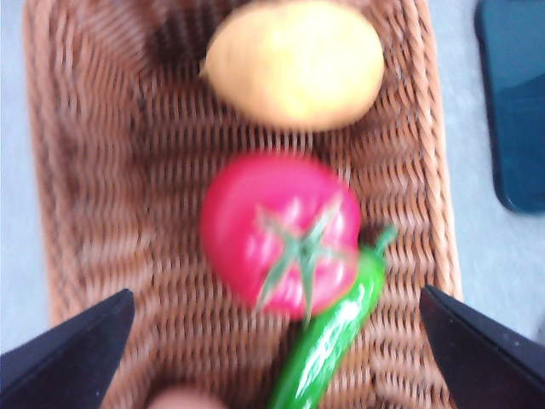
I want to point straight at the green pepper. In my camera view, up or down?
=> down
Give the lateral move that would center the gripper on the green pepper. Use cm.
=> right by 2.1
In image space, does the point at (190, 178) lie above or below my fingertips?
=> above
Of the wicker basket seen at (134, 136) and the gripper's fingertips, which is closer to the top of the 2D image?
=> the wicker basket seen at (134, 136)
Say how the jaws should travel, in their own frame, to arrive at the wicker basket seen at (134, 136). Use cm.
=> left by 8.5, up by 2.9 and forward by 12.2
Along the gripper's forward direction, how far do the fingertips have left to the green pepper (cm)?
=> 6.9
